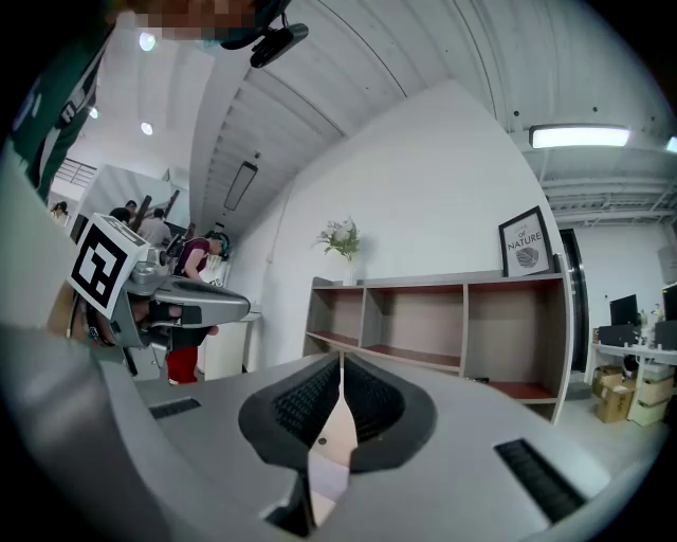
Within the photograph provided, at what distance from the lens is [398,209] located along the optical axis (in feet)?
2.400

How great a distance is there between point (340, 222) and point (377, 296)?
1.947 ft

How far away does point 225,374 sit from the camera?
0.975m

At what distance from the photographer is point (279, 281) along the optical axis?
138.7cm

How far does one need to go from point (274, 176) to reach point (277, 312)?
2019mm

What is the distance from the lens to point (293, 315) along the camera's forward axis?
1.095 m

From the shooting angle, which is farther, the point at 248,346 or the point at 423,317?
the point at 248,346

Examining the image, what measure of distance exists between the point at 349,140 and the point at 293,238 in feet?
3.632

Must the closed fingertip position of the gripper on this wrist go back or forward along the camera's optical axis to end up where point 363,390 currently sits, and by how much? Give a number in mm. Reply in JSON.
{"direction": "back", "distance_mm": 26}

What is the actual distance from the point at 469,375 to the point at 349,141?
1.852 metres

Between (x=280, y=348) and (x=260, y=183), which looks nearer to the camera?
(x=280, y=348)

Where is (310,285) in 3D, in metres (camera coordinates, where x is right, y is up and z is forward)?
(-0.206, -0.092, 1.049)

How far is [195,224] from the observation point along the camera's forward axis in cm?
312.2

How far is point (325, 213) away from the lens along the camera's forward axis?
116.7 centimetres

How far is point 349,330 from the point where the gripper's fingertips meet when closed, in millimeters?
665

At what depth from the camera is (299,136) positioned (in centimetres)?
151.0

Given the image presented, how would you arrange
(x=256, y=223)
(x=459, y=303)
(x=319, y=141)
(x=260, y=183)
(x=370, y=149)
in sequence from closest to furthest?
1. (x=459, y=303)
2. (x=370, y=149)
3. (x=319, y=141)
4. (x=260, y=183)
5. (x=256, y=223)

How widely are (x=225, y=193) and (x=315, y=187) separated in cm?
220.9

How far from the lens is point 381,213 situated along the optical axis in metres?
0.797

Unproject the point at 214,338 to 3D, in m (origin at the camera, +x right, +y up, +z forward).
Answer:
(-0.954, -0.501, 0.965)

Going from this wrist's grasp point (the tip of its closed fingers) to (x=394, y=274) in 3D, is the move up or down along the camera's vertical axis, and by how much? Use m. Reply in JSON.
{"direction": "up", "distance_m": 0.039}

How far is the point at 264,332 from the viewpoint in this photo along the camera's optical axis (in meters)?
1.356

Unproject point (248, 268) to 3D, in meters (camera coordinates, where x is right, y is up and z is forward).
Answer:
(-1.449, 0.048, 2.279)

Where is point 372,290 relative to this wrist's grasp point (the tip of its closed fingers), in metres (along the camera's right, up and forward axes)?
(0.125, -0.019, 0.487)

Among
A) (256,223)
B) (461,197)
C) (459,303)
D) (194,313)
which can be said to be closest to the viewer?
(194,313)

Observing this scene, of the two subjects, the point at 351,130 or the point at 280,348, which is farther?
the point at 351,130

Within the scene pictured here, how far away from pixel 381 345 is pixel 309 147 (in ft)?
7.157
